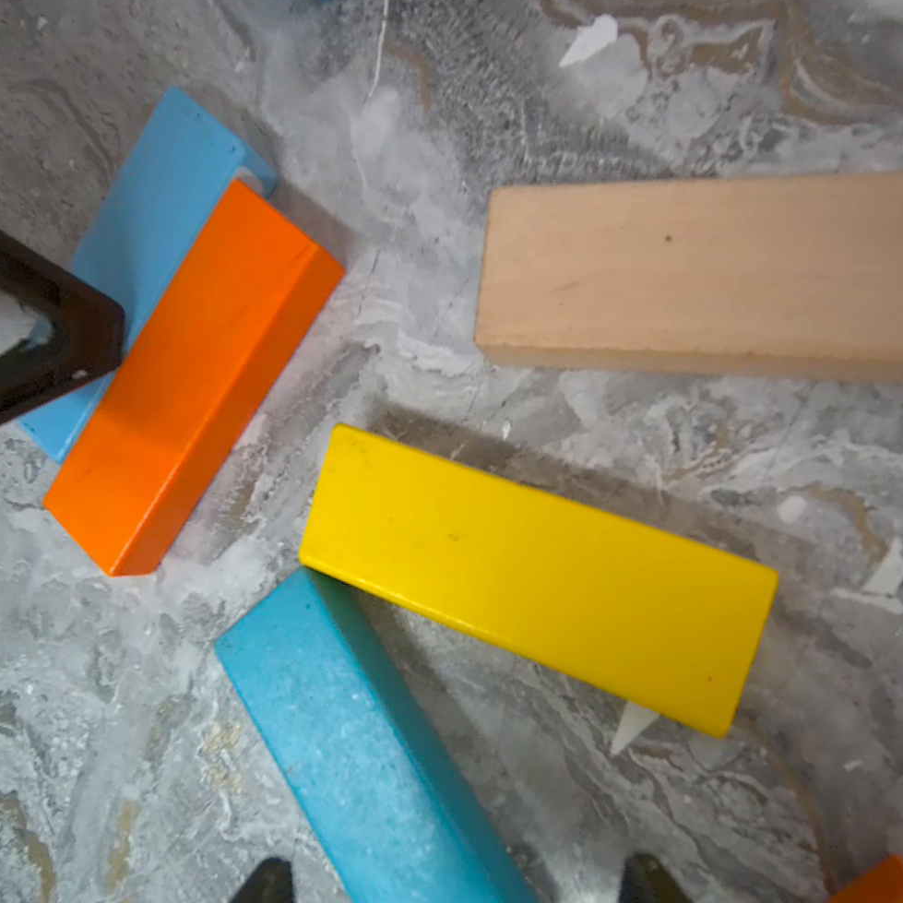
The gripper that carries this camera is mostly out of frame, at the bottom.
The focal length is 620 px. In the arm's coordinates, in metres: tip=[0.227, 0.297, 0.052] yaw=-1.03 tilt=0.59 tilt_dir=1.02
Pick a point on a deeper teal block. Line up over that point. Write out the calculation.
Deeper teal block: pixel (379, 811)
Going straight down, the gripper lands at: (522, 802)
Error right in the picture ~ -0.026 m
Error up in the picture ~ 0.001 m
Picture right, in the arm's axes = (cos(yaw), sin(yaw)) = (cos(-1.03), sin(-1.03)) = (0.515, -0.857)
Picture up, in the arm's axes = (-sin(yaw), cos(yaw)) = (0.857, 0.515)
Move = error right * picture right + error up * picture up = -0.026 * (0.515, -0.857) + 0.001 * (0.857, 0.515) = (-0.013, 0.023) m
New position = tip + move = (0.227, 0.297) + (-0.013, 0.023) = (0.214, 0.320) m
Distance to move = sqrt((-0.013)**2 + 0.023**2) = 0.026 m
Lined up to begin with (within 0.02 m)? 0.026 >= 0.02, so no
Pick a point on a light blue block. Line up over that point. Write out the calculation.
Light blue block: pixel (150, 216)
Going straight down, the gripper lands at: (522, 802)
Error right in the picture ~ -0.087 m
Error up in the picture ~ 0.125 m
Picture right, in the arm's axes = (cos(yaw), sin(yaw)) = (cos(-1.03), sin(-1.03)) = (0.515, -0.857)
Picture up, in the arm's axes = (-sin(yaw), cos(yaw)) = (0.857, 0.515)
Move = error right * picture right + error up * picture up = -0.087 * (0.515, -0.857) + 0.125 * (0.857, 0.515) = (0.062, 0.139) m
New position = tip + move = (0.227, 0.297) + (0.062, 0.139) = (0.289, 0.436) m
Distance to move = sqrt(0.062**2 + 0.139**2) = 0.152 m
Lined up to begin with (within 0.02 m)? 0.152 >= 0.02, so no
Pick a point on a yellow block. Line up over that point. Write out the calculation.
Yellow block: pixel (533, 579)
Going straight down, the gripper lands at: (522, 802)
Error right in the picture ~ 0.005 m
Error up in the picture ~ 0.045 m
Picture right, in the arm's axes = (cos(yaw), sin(yaw)) = (cos(-1.03), sin(-1.03)) = (0.515, -0.857)
Picture up, in the arm's axes = (-sin(yaw), cos(yaw)) = (0.857, 0.515)
Move = error right * picture right + error up * picture up = 0.005 * (0.515, -0.857) + 0.045 * (0.857, 0.515) = (0.041, 0.019) m
New position = tip + move = (0.227, 0.297) + (0.041, 0.019) = (0.268, 0.316) m
Distance to move = sqrt(0.041**2 + 0.019**2) = 0.045 m
Lined up to begin with (within 0.02 m)? 0.045 >= 0.02, so no
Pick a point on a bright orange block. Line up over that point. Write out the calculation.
Bright orange block: pixel (196, 379)
Going straight down, the gripper lands at: (522, 802)
Error right in the picture ~ -0.074 m
Error up in the picture ~ 0.088 m
Picture right, in the arm's axes = (cos(yaw), sin(yaw)) = (cos(-1.03), sin(-1.03)) = (0.515, -0.857)
Picture up, in the arm's axes = (-sin(yaw), cos(yaw)) = (0.857, 0.515)
Move = error right * picture right + error up * picture up = -0.074 * (0.515, -0.857) + 0.088 * (0.857, 0.515) = (0.037, 0.109) m
New position = tip + move = (0.227, 0.297) + (0.037, 0.109) = (0.264, 0.406) m
Distance to move = sqrt(0.037**2 + 0.109**2) = 0.115 m
Lined up to begin with (within 0.02 m)? 0.115 >= 0.02, so no
